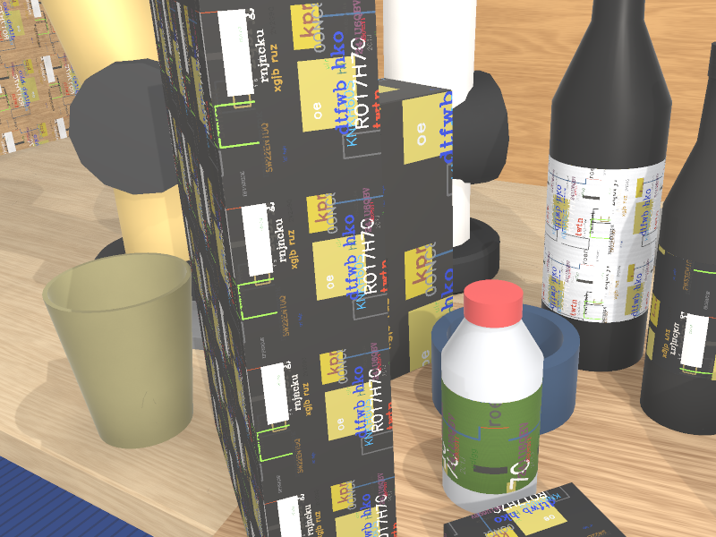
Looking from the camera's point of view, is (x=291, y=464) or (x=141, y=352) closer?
(x=291, y=464)

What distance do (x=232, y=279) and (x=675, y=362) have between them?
311 mm

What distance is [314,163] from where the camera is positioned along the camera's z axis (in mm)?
242

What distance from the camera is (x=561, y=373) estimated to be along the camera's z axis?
46.1cm

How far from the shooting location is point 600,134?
1.537 ft

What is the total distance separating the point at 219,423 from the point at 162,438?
0.177 ft

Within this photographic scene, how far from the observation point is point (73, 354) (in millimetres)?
450

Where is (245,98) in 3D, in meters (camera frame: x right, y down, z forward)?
(-0.034, -0.052, 0.228)

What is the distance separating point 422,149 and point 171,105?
0.178m

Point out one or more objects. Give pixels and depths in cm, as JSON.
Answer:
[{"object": "cup", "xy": [129, 343], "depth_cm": 44.0}, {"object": "bottle", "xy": [490, 401], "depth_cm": 37.8}]

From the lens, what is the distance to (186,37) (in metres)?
0.258

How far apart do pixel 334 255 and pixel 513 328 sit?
153 mm

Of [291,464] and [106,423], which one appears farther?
[106,423]

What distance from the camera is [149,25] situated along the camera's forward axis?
2.000 ft

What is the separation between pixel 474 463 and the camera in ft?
1.301

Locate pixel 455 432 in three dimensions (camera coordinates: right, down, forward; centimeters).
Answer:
(5.2, 8.8, 39.8)

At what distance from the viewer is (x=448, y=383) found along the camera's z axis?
0.391m

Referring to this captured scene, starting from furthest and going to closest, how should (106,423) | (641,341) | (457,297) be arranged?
(457,297) > (641,341) > (106,423)
